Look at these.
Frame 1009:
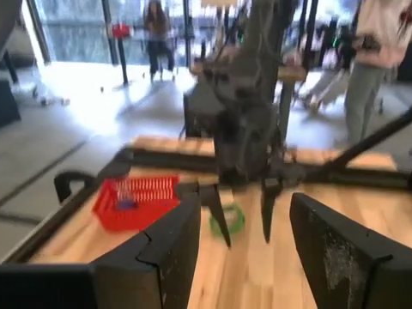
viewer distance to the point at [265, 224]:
384 millimetres
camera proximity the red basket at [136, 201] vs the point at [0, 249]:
the red basket at [136, 201]
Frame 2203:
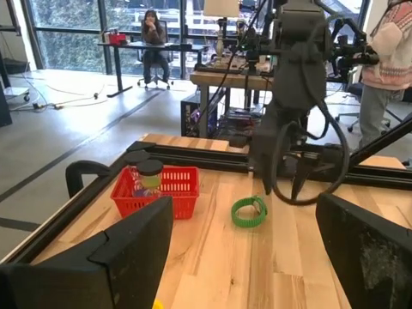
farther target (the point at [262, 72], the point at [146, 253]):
the point at [262, 72]
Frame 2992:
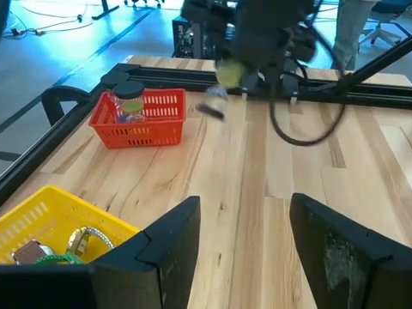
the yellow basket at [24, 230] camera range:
330 millimetres
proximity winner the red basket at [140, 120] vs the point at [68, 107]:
the red basket at [140, 120]
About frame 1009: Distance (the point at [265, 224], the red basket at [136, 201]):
314 millimetres
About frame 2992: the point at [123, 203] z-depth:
395 millimetres
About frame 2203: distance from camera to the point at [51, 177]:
2345 millimetres
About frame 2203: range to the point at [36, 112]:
3788 millimetres
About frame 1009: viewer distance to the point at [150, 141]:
864 millimetres
